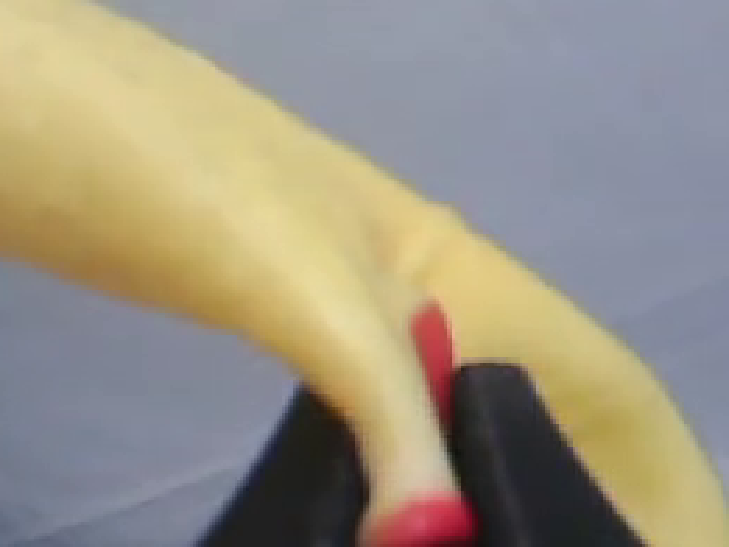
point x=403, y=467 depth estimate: 10 cm
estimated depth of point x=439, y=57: 48 cm
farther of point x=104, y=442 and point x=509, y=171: point x=104, y=442
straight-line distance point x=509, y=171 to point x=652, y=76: 6 cm
